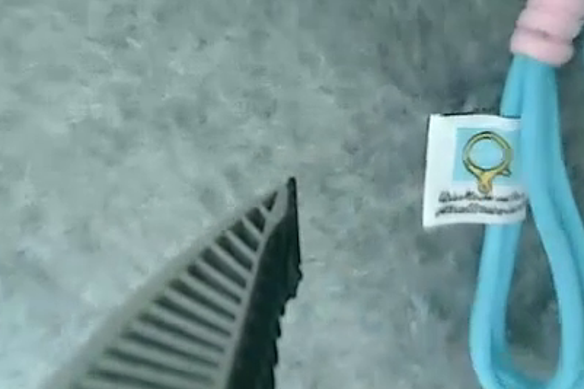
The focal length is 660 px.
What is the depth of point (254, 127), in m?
0.17
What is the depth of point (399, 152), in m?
0.17
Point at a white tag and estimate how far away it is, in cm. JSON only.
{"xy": [472, 185], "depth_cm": 17.3}
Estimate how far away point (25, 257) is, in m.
0.18
